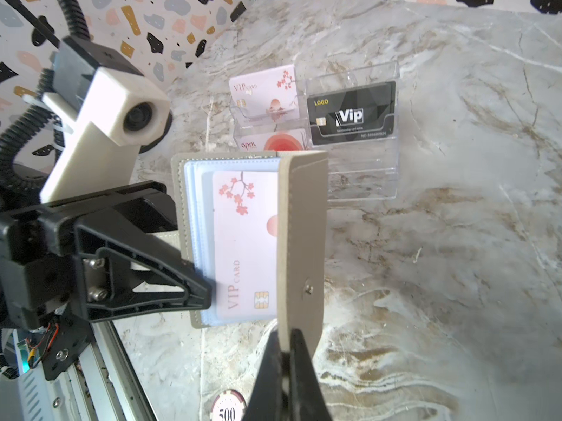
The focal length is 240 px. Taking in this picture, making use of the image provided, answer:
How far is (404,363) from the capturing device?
0.713 feet

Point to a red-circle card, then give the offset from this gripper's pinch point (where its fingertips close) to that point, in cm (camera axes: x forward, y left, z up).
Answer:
(274,141), offset (19.9, 1.0, 13.0)

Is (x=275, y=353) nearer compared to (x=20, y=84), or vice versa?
(x=275, y=353)

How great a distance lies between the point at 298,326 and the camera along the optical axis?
9.7cm

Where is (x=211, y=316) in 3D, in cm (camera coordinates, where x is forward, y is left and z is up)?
(14.5, 4.2, -6.0)

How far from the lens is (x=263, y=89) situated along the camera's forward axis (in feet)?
0.959

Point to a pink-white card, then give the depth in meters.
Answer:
[263, 94], 0.295 meters

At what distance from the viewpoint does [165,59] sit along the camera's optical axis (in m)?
0.599

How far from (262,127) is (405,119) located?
7.92 inches

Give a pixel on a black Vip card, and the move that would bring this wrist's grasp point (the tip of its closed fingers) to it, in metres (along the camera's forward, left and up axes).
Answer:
(353, 112), offset (0.169, -0.079, 0.153)

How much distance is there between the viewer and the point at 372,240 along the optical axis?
273 millimetres

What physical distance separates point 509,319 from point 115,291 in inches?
12.44

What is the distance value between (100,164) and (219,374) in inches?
9.12

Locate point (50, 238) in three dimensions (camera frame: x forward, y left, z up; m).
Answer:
(0.128, 0.122, -0.014)

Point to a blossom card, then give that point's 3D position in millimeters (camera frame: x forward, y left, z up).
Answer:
(245, 241), at (131, 20, -16)

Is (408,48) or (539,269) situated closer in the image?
(539,269)

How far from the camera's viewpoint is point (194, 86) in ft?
1.755

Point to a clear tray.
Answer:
(363, 175)

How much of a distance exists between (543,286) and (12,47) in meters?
0.829

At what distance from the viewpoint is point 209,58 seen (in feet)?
1.869

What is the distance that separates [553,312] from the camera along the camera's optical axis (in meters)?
0.199

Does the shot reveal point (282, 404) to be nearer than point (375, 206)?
Yes
